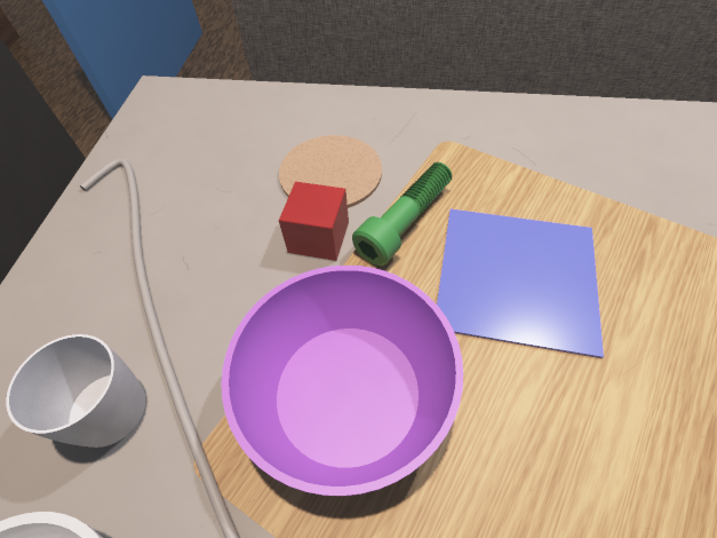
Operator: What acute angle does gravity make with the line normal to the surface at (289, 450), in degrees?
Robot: 61°
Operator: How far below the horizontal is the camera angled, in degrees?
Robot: 55°
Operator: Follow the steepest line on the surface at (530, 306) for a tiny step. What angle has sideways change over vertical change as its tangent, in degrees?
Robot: 90°
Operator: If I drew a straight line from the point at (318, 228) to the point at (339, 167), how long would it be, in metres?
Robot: 0.10m
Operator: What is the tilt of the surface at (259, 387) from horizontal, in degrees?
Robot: 65°
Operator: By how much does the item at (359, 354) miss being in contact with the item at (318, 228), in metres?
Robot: 0.04m
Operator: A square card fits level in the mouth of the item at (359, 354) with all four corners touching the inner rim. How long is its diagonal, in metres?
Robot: 0.12m
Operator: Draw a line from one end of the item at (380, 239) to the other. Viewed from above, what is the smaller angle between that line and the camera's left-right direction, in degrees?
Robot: 52°
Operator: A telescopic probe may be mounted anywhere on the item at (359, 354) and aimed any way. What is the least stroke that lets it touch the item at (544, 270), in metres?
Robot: 0.02m
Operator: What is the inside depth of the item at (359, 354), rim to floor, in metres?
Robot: 0.04m
